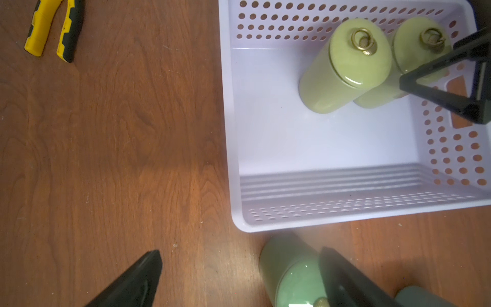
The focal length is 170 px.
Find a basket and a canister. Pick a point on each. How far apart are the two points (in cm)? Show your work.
Basket: pixel (353, 163), depth ≈ 27.8 cm
Canister: pixel (350, 67), depth ≈ 19.5 cm
Difference in the image plane ≈ 12.0 cm
Depth difference = 27.8 - 19.5 = 8.3 cm
Straight-line distance = √(difference in the image plane² + depth difference²) = √(12.0² + 8.3²) = 14.6 cm
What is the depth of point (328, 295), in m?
0.09
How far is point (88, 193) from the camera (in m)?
0.23
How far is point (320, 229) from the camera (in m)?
0.27
